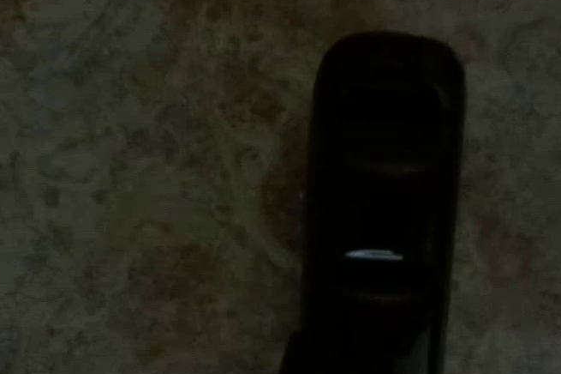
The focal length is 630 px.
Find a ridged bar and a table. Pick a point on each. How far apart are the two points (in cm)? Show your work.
Ridged bar: pixel (383, 217), depth ~ 16.8 cm
Table: pixel (37, 261), depth ~ 20.0 cm
Offset in the image plane ~ 11.0 cm
Depth offset = 20.0 - 16.8 = 3.2 cm
Total distance = sqrt(offset in the image plane**2 + depth offset**2) = sqrt(11.0**2 + 3.2**2) = 11.5 cm
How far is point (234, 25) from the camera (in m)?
0.19
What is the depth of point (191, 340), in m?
0.20
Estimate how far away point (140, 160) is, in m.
0.20
